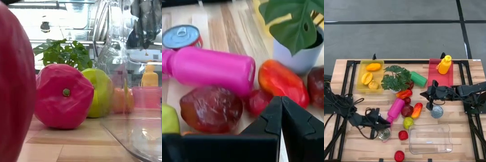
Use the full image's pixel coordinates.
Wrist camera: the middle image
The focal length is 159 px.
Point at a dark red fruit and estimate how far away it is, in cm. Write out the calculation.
Position in the image: (211, 108)
Edge pixels: (181, 110), (242, 110)
Span in the image = 242 - 181 = 61 px
True span ≈ 8.8 cm
Depth = focal length · true span / span in the image = 159 · 8.8 / 61 = 22.9 cm
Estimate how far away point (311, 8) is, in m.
0.180
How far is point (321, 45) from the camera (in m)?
0.275
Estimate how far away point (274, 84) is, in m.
0.268
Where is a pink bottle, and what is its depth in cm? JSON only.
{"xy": [205, 66], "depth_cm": 26.4}
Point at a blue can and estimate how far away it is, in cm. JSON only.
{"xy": [180, 36], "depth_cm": 36.4}
